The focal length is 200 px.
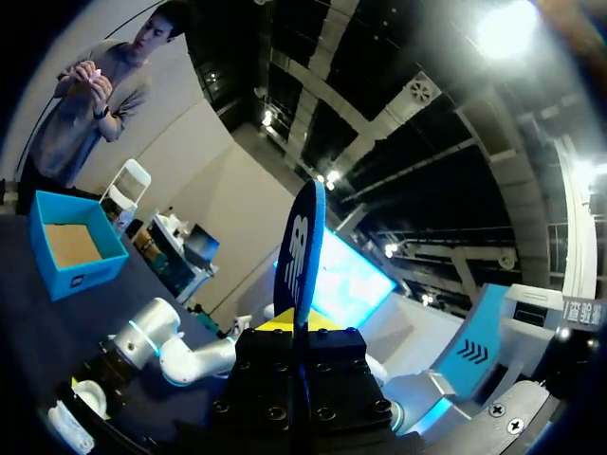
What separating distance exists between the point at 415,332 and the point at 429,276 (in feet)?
14.21

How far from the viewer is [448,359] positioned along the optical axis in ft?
4.11

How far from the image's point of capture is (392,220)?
18.195 feet

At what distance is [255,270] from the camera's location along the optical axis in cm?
219.4

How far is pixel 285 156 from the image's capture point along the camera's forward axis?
6.79 metres

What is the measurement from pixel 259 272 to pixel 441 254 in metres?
5.19

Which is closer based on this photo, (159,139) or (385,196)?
(159,139)

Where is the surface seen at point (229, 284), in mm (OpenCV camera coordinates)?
(-840, 607, 2147)

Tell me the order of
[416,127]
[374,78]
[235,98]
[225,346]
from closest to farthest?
1. [225,346]
2. [374,78]
3. [416,127]
4. [235,98]

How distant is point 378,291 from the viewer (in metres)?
1.59

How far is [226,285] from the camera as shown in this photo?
2.14 metres

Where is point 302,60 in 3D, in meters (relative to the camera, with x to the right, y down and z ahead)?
(-0.002, -3.849, 3.265)

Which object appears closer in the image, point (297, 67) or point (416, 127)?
point (416, 127)

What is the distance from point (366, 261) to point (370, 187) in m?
4.08

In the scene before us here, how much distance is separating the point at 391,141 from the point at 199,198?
12.585ft

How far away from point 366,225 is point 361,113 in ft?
12.83

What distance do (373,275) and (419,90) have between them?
3011 millimetres

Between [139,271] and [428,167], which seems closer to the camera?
[139,271]

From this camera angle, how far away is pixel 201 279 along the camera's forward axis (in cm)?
154.3

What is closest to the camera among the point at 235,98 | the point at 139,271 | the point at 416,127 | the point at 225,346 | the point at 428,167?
the point at 225,346

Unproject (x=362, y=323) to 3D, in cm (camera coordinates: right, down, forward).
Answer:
(51.7, 78.3, 153.4)

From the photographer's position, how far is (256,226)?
7.454 ft

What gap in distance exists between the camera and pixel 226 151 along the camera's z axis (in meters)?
2.39
